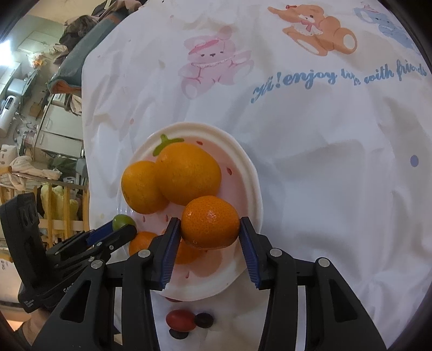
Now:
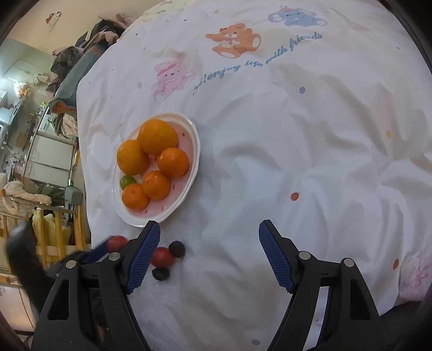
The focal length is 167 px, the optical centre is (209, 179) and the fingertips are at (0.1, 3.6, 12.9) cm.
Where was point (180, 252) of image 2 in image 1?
[207, 323]
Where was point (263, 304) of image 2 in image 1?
out of view
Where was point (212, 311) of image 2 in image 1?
out of view
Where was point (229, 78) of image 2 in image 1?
[322, 94]
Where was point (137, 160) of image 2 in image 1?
[152, 202]
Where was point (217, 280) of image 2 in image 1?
out of view
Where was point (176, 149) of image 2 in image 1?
[217, 202]
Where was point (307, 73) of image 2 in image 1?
[425, 136]
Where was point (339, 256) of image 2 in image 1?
out of view
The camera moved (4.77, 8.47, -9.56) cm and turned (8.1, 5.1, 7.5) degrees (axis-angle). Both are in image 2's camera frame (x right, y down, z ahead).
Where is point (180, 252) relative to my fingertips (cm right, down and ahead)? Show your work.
In image 1: (207, 323)
Lens distortion: too large to triangulate
Depth ~ 20.7 cm
Right of the camera ~ -3.9 cm
Down from the camera ~ 9.8 cm
Offset = (right, down, depth) - fingertips = (-3.9, 9.8, 20.7) - (0.1, 3.6, 12.9) = (-4.0, 6.2, 7.8) cm
Between the fingers? no
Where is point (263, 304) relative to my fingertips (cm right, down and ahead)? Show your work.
In image 1: out of view, so can't triangulate
Depth ~ 12.7 cm
Right of the camera ~ 5.5 cm
Down from the camera ~ 12.6 cm
Offset = (right, down, depth) - fingertips = (5.5, 12.6, 12.7) - (0.1, 3.6, 12.9) = (5.4, 9.0, -0.2) cm
Between the fingers? no
